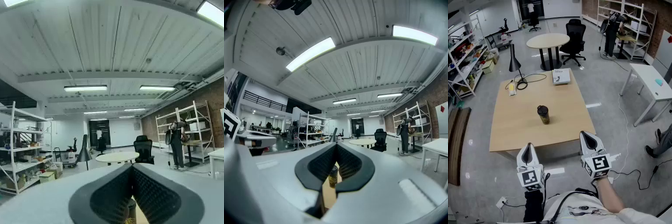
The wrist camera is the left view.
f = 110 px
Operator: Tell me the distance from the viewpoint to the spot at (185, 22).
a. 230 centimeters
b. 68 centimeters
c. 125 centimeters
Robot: c
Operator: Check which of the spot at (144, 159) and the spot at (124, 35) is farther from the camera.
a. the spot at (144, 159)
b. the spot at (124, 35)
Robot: a
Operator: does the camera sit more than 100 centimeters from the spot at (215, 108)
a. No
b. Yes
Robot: b
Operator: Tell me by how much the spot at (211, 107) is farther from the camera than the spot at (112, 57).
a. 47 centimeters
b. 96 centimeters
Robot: a
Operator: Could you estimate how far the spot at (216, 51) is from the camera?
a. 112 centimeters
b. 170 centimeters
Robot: b
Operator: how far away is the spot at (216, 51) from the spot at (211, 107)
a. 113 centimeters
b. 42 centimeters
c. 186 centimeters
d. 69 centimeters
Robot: c
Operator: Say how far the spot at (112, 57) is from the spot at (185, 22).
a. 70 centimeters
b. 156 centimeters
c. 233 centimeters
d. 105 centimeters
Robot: b
